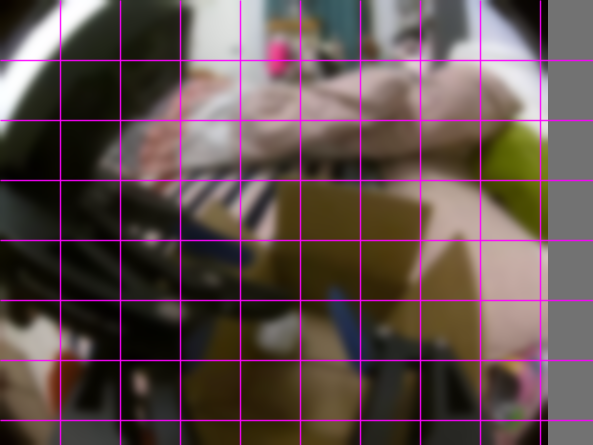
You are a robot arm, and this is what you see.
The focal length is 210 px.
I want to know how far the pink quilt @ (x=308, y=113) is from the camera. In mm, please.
About 381 mm

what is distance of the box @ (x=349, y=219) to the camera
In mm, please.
About 157 mm

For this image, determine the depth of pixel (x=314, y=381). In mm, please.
About 187 mm

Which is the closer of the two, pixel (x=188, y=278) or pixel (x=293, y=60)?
Pixel (x=188, y=278)

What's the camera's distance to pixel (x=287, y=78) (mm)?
About 1991 mm

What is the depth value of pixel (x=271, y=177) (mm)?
About 471 mm

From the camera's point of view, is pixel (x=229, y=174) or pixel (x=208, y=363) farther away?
Pixel (x=229, y=174)

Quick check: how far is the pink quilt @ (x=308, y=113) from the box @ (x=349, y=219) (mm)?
About 326 mm

